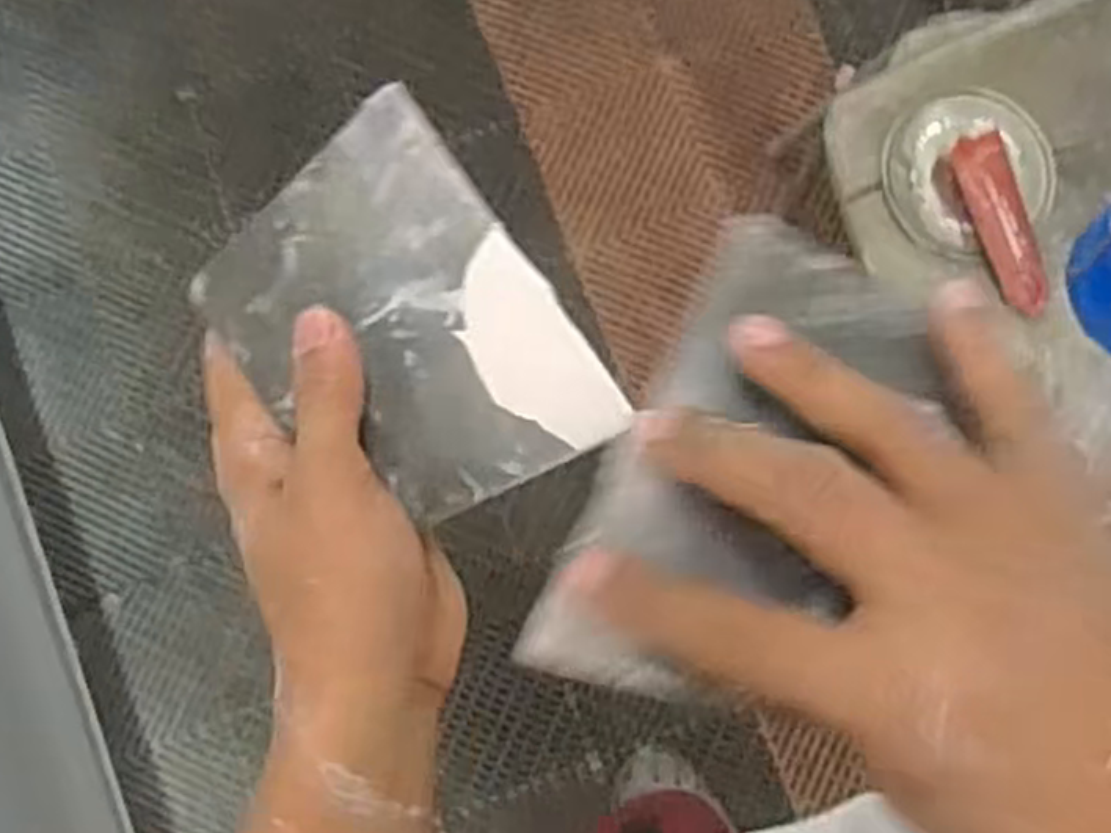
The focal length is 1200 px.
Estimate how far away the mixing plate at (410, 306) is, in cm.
40.7
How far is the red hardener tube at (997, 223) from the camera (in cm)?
105.5
